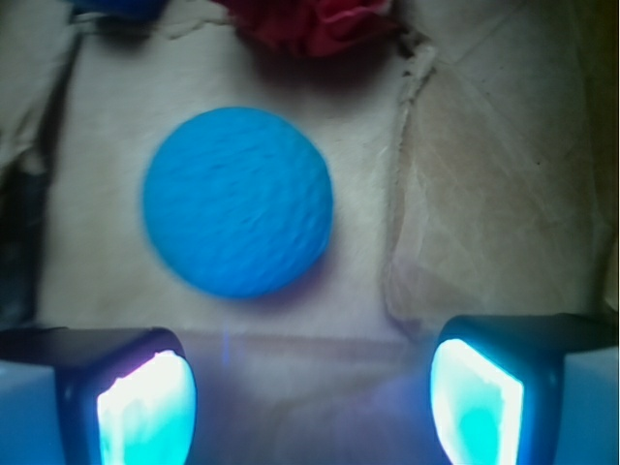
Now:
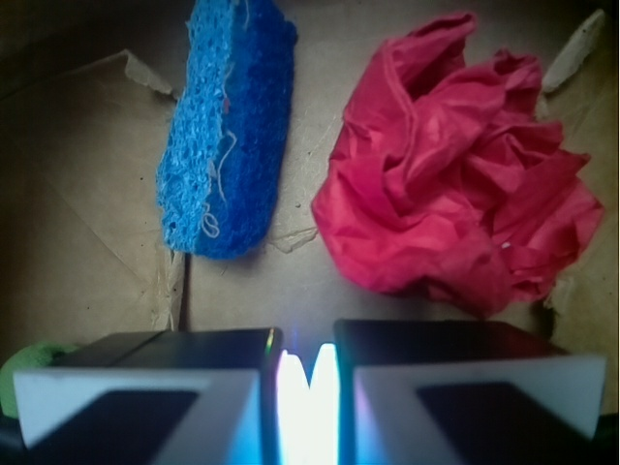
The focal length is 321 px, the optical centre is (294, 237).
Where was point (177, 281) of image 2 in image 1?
[60, 54]
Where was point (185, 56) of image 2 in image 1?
out of view
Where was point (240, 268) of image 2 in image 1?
[122, 51]
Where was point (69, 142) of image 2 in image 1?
out of view
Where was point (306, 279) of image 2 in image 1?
[183, 61]
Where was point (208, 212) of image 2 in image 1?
out of view
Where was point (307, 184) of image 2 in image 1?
out of view
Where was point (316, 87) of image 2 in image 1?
out of view
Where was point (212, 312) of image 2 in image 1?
[89, 91]
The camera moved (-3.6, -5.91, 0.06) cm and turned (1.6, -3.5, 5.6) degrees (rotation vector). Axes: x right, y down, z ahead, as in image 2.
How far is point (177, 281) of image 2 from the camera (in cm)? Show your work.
In image 1: (60, 54)
Lens distortion: too large to triangulate
Depth ≈ 9.4 cm
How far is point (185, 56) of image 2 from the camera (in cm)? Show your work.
In image 1: out of view, so can't triangulate
Depth ≈ 9.8 cm
